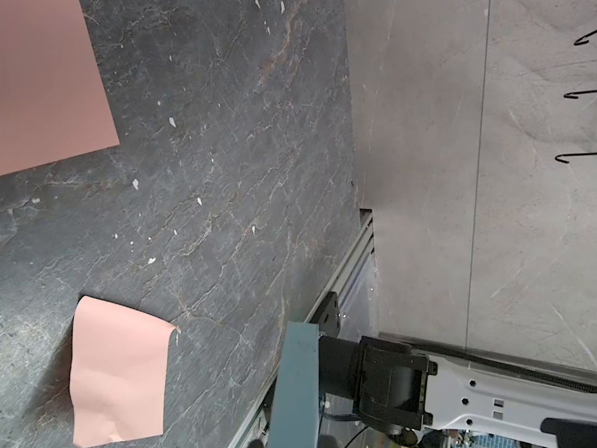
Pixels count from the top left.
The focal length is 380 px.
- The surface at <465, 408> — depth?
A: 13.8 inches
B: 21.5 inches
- A: 13.8 inches
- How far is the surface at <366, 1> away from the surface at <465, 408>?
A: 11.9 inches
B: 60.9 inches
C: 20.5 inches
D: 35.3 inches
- C: 20.5 inches
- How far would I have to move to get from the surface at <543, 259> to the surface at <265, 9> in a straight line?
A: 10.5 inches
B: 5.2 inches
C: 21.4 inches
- C: 21.4 inches
